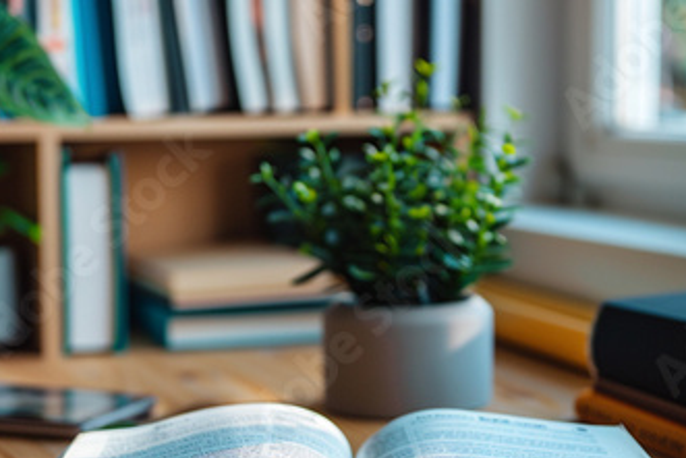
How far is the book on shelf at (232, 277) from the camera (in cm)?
169.3
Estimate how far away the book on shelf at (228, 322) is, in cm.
169.0
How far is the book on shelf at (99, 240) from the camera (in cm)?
165.8
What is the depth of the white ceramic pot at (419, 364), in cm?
122.8
